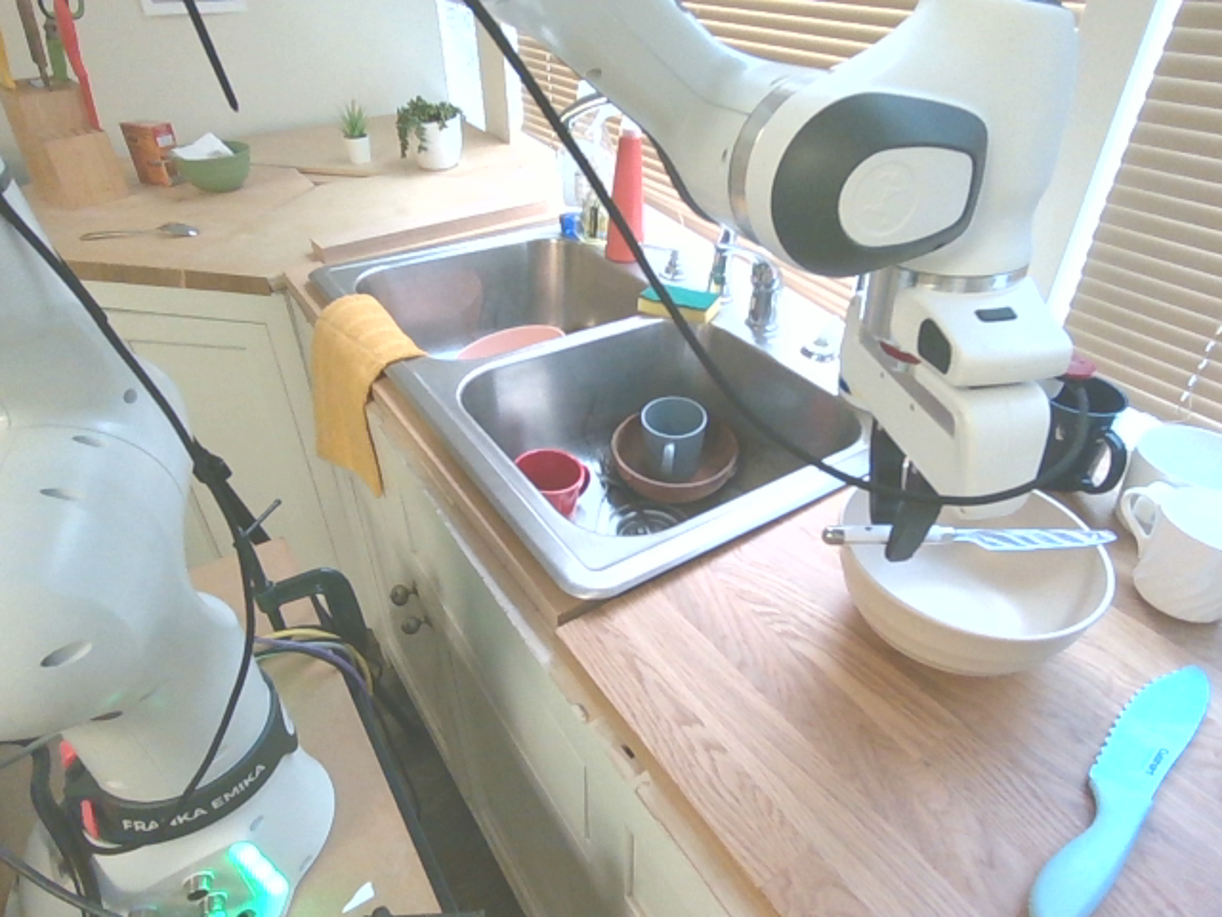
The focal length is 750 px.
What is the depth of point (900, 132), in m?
0.33
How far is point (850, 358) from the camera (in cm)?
55.5
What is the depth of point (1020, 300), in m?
0.40
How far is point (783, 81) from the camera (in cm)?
37.1
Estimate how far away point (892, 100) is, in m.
0.33
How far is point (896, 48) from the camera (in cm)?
34.8
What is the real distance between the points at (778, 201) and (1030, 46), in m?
0.13
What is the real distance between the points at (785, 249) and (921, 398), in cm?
14.9
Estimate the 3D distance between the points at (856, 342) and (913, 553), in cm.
15.5
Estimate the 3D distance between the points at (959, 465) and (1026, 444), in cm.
3.4
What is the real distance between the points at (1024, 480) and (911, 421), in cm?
8.0
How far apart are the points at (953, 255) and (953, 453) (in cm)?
10.8
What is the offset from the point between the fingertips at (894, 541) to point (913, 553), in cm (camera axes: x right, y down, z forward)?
0.2, 0.5, -3.0
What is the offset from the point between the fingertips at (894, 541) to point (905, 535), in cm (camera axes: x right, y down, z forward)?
-0.9, -0.9, -4.4
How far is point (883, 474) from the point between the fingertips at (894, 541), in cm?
5.2
